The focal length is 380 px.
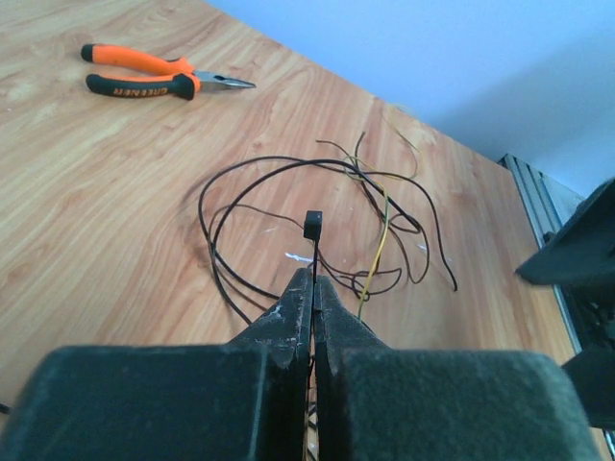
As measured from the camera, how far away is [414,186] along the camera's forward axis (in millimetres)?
446

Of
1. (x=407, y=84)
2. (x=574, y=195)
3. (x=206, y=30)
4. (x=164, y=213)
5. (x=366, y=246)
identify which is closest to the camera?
(x=164, y=213)

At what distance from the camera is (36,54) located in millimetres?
317

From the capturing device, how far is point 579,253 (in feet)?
0.577

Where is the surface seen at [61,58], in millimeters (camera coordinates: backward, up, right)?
(-328, 156, -223)

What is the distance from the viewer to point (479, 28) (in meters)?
0.550

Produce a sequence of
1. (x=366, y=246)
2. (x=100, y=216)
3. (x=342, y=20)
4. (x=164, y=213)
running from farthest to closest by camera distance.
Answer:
(x=342, y=20) > (x=366, y=246) > (x=164, y=213) > (x=100, y=216)

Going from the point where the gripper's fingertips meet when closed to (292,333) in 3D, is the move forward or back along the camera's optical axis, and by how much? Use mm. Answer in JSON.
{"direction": "back", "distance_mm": 63}

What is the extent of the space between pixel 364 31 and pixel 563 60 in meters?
0.301

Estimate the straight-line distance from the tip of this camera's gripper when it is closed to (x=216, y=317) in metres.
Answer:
0.110

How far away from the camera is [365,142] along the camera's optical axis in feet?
1.526

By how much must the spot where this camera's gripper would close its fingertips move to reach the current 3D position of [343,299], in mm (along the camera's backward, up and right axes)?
(-139, -31, 24)

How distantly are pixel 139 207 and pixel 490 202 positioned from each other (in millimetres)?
439

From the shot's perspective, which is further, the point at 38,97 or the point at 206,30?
the point at 206,30

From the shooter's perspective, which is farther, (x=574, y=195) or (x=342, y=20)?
(x=574, y=195)

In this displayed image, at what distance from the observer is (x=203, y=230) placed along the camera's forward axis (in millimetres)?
272

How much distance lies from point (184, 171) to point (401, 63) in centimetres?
45.1

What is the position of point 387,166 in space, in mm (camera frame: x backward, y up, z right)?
(-449, 81, 89)

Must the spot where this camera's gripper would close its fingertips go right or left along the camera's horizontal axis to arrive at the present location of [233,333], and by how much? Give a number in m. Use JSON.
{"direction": "left", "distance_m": 0.049}

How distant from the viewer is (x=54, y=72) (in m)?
0.312

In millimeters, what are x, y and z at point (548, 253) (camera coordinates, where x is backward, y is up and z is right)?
(-184, -9, 116)

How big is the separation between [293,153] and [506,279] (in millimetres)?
266

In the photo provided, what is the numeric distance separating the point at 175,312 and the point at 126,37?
324 millimetres

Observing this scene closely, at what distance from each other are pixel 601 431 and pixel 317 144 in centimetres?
37.3

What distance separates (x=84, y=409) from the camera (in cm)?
3.1

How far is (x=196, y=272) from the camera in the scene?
24.9 cm
